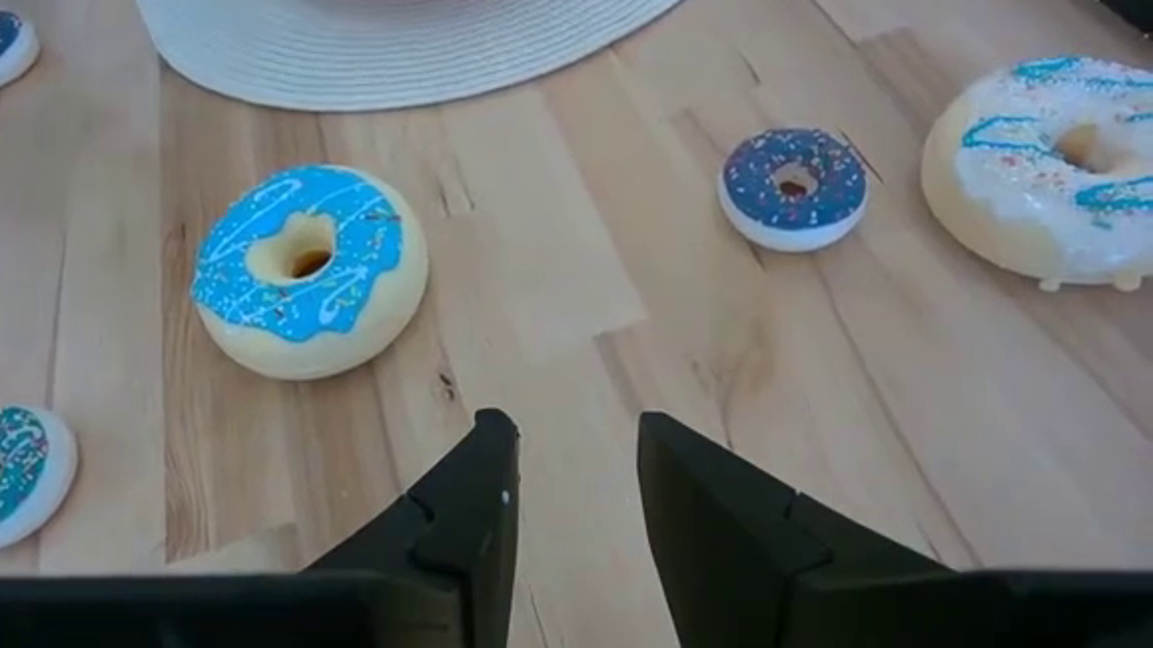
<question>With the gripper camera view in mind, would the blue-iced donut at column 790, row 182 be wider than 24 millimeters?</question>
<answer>Yes.</answer>
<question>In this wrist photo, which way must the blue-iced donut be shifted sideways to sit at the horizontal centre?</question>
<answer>left</answer>
